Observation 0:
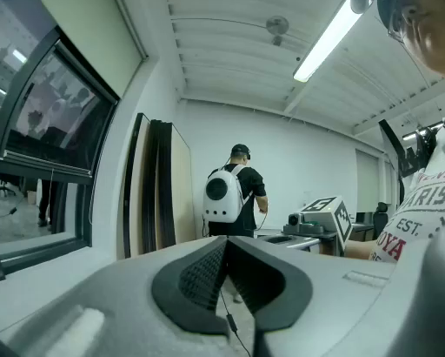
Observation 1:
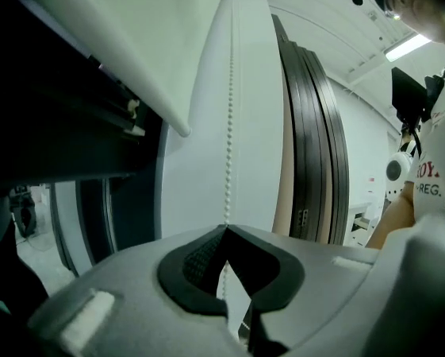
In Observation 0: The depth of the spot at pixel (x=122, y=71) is 88.7 cm.
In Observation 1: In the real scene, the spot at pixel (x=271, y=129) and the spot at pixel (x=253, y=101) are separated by 6.4 cm, point to point.
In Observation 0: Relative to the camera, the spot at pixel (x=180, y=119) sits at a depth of 214.8 cm.
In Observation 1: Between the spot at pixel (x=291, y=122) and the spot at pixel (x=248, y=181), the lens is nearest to the spot at pixel (x=248, y=181).
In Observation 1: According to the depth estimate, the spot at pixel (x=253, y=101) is 19.9 cm from the camera.
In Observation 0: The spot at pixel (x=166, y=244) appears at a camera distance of 109.6 cm.
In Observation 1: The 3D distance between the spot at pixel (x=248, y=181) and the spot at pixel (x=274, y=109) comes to 15.2 cm.
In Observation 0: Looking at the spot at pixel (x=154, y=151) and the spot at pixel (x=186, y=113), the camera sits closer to the spot at pixel (x=154, y=151).
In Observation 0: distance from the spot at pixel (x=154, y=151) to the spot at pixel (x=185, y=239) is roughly 106.4 cm
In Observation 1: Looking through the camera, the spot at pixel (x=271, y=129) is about 20.3 cm away.
